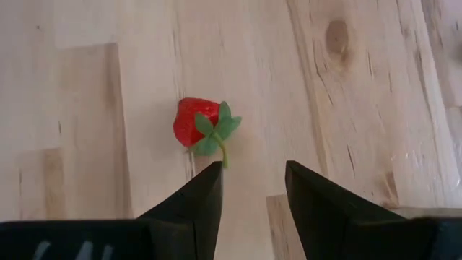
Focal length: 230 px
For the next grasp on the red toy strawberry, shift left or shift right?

left

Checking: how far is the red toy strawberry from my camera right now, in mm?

128

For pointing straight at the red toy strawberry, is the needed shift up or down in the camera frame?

up

